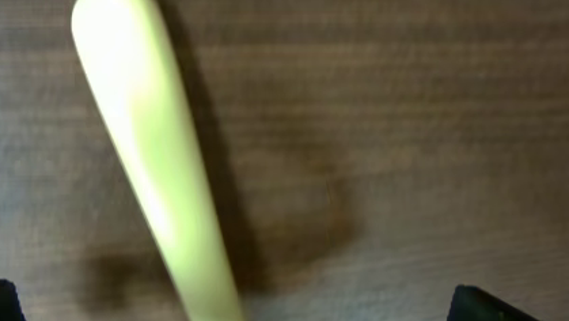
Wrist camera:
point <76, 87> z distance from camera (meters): 0.109
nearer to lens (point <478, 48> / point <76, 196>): point <76, 196>
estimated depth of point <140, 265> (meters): 0.114
